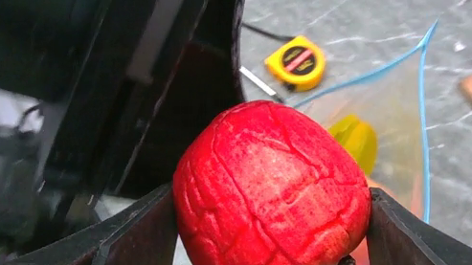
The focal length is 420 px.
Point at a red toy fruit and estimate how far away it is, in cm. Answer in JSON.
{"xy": [272, 203], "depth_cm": 11.5}
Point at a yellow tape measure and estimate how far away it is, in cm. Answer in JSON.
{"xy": [296, 62], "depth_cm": 46.2}
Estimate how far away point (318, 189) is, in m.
0.118
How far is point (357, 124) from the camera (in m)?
0.385
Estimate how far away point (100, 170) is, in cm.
13.2
